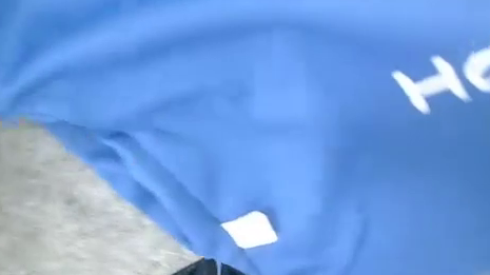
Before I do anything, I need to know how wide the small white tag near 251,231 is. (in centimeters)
That'd be about 1.7 cm.

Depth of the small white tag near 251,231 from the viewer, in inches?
Its depth is about 8.0 in.

